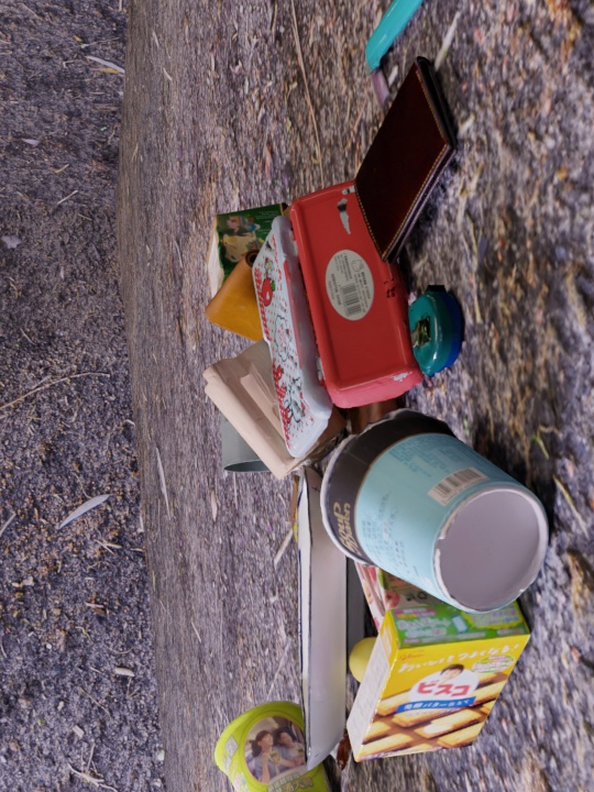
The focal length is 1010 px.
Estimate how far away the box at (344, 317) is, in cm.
80.6
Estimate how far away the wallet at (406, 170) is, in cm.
74.4
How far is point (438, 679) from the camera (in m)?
0.64
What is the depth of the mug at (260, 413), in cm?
87.3
